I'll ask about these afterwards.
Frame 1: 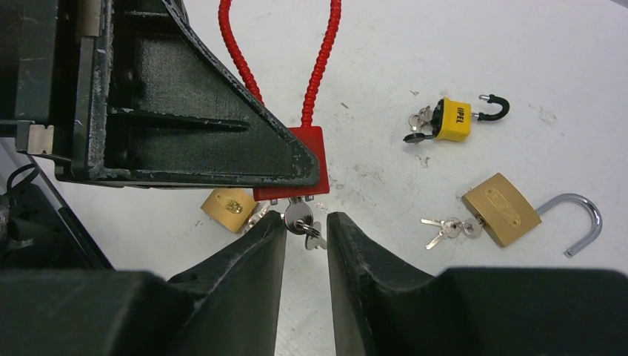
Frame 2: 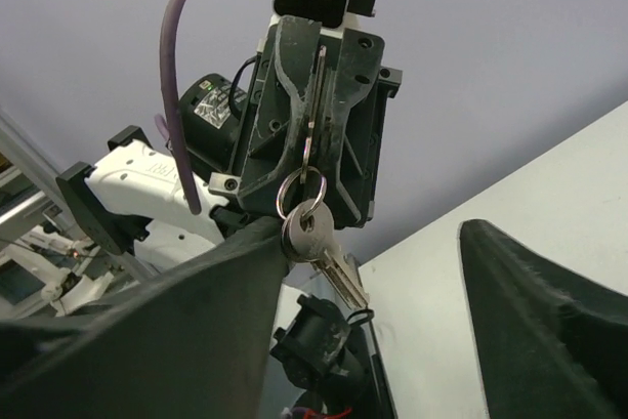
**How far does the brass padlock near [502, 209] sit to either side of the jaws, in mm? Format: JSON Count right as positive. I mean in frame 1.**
{"right_mm": 207}

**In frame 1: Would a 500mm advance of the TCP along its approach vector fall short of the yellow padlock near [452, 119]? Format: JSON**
{"value": false}

